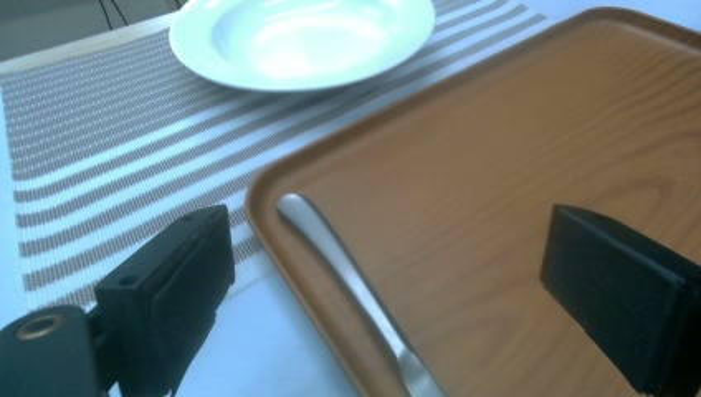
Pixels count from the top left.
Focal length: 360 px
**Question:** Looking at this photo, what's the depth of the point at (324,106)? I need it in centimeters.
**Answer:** It's about 26.9 centimeters away.

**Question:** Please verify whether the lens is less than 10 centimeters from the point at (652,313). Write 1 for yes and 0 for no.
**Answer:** 1

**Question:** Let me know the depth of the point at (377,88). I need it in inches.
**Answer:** Looks like 11.0 inches.

